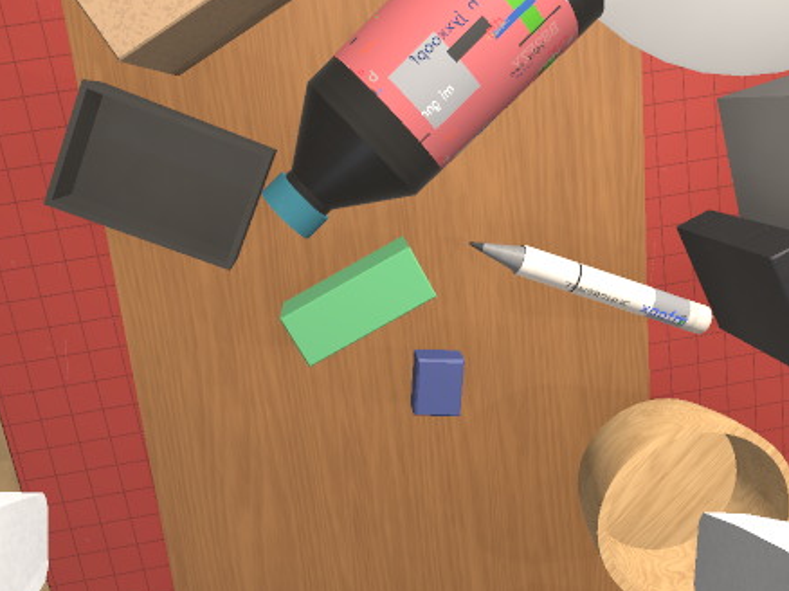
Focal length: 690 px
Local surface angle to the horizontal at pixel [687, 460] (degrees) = 0
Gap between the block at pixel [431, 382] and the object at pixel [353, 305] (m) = 0.029
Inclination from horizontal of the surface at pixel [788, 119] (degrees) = 90
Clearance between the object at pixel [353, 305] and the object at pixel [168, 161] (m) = 0.033
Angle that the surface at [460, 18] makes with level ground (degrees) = 15
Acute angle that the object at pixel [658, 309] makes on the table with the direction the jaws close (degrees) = 17
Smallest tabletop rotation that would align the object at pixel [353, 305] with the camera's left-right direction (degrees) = 29
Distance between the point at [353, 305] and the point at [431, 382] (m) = 0.063
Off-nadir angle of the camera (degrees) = 16
